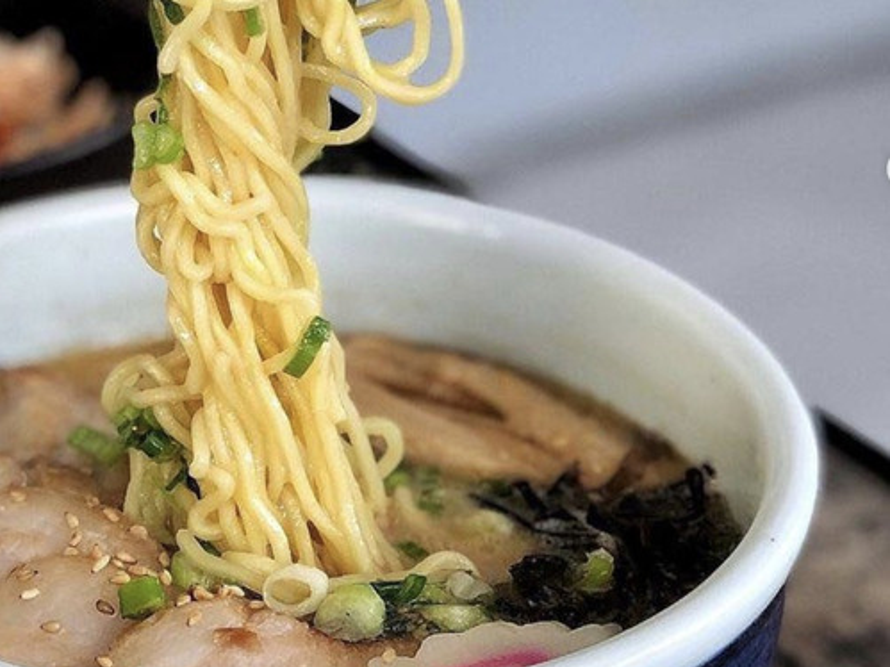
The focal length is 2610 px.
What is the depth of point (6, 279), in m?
0.567
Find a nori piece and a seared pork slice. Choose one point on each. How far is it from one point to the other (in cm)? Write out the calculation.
Nori piece: at (628, 532), depth ≈ 51.2 cm
Seared pork slice: at (236, 655), depth ≈ 45.2 cm
Gap across the image ≈ 8.0 cm
Depth gap = 51.2 − 45.2 = 6.0 cm
Straight-line distance = √(gap across the image² + depth gap²) = √(8.0² + 6.0²) = 10.0 cm
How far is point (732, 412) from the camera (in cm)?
51.2
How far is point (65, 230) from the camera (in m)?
0.569
